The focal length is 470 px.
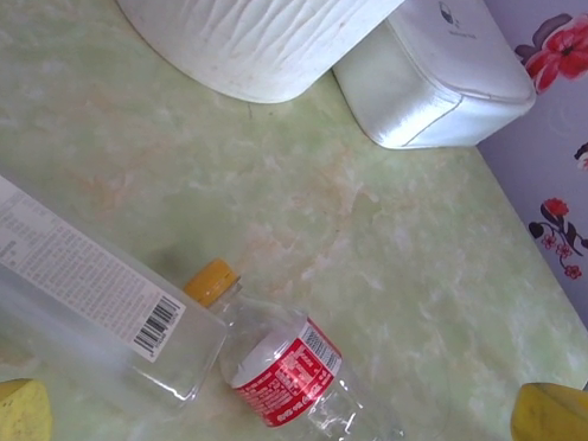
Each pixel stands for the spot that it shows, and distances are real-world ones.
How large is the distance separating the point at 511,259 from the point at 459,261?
0.359 feet

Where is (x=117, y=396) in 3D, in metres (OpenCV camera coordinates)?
(-0.086, 0.086, 0.222)

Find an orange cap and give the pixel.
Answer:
[210, 283]

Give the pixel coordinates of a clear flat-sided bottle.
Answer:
(49, 289)

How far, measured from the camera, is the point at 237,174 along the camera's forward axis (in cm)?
36.7

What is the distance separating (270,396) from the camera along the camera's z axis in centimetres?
25.0

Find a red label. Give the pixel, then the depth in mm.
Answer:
(293, 375), 249 mm

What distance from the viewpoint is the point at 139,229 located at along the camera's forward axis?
0.970 feet

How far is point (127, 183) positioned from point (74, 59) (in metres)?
0.101

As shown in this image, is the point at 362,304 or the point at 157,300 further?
the point at 362,304

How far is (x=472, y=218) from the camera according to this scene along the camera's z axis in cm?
55.2

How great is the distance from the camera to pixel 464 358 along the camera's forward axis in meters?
0.431

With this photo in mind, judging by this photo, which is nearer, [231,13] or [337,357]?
[337,357]

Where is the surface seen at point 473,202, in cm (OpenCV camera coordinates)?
(21.7, -2.2, 57.3)

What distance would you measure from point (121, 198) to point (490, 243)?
42.8 centimetres

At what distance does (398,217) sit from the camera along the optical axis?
0.468 m

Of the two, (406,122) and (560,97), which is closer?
(406,122)

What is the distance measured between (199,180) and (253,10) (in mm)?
125

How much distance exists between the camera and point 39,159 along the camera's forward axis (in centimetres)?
27.7

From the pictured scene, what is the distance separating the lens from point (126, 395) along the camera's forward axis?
0.715 ft
